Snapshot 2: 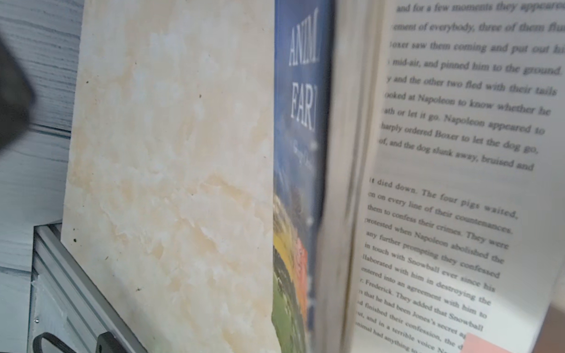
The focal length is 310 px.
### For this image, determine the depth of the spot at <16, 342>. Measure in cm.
53

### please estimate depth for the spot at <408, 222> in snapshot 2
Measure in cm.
15

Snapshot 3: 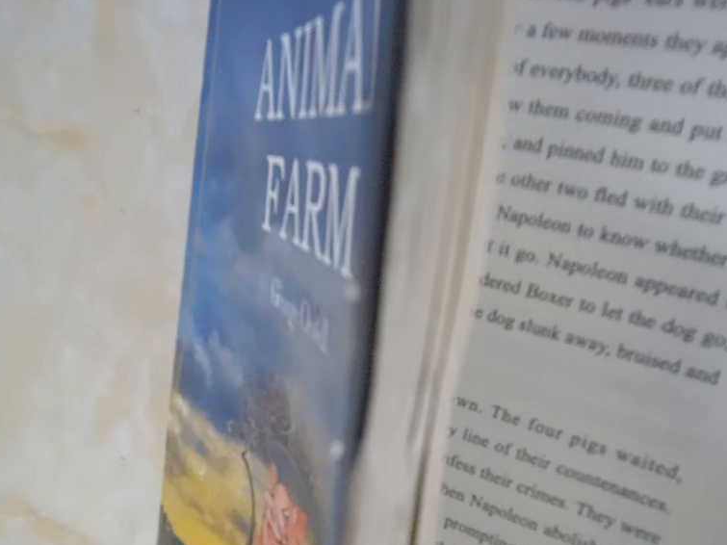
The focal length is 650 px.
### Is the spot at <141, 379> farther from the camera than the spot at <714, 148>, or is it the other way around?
spot at <141, 379>

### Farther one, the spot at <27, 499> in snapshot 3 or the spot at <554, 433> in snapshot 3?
spot at <27, 499> in snapshot 3

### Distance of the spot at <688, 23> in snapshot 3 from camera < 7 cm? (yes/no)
No

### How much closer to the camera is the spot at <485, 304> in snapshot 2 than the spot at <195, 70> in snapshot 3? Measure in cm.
10

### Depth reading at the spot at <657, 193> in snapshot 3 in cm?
15

